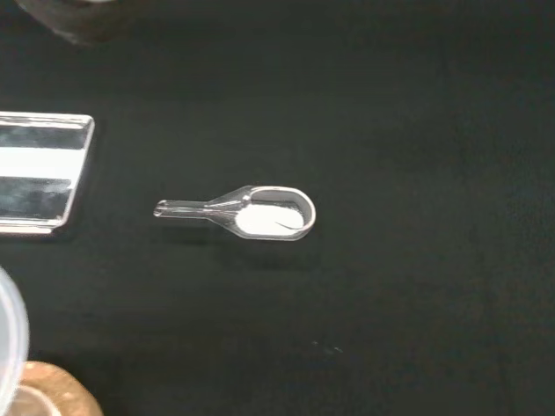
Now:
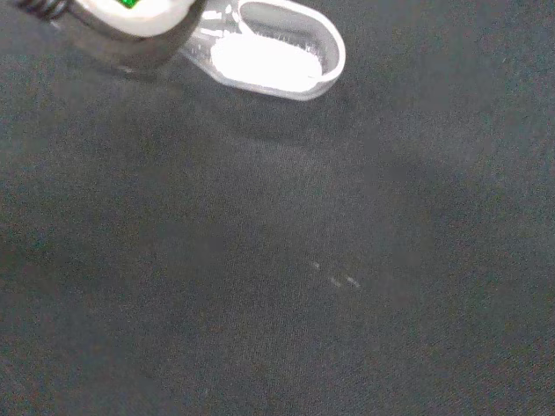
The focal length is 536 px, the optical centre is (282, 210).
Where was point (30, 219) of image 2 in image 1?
[147, 338]
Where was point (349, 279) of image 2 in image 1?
[336, 348]
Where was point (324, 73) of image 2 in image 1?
[305, 222]
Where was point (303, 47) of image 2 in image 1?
[290, 208]
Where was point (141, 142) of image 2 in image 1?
[202, 281]
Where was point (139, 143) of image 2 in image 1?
[201, 282]
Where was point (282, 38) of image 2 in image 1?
[277, 205]
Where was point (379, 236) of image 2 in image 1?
[351, 319]
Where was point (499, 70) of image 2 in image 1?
[413, 202]
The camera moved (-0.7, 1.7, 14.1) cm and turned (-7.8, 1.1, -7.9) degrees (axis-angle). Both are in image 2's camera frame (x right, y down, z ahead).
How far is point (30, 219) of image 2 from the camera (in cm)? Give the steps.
Same point in image 1: (147, 338)
Lens distortion: small
Without the rotation = (147, 338) rotated by (7.8, -1.1, 7.9) degrees = (128, 244)
Shift in x = 128 - 30 = 98 px
Pixels from centre = 128 - 282 = -154 px
Depth = (focal length × move right - pixels from centre × move ahead) / shift = (536 × (-0.7) - (-154) × 14.1) / 98 = (-375.2 - (-2171.4)) / 98 = 1796.2 / 98 = 18.3 cm
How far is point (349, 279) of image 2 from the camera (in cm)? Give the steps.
Same point in image 1: (336, 348)
Lens distortion: small
Without the rotation = (336, 348) rotated by (7.8, -1.1, 7.9) degrees = (310, 278)
Shift in x = 310 - 349 = -39 px
Pixels from centre = 310 - 282 = 28 px
Depth = (focal length × move right - pixels from centre × move ahead) / shift = (536 × (-0.7) - 28 × 14.1) / (-39) = (-375.2 - 394.8) / (-39) = -770 / (-39) = 19.7 cm
